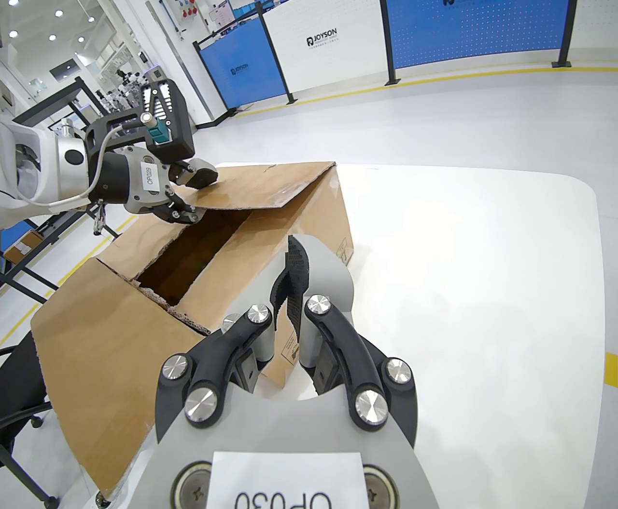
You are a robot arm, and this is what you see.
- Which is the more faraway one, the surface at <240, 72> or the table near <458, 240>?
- The surface at <240, 72>.
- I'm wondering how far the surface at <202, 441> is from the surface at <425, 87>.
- 2.92 m.
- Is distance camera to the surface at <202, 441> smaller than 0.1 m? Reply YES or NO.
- YES.
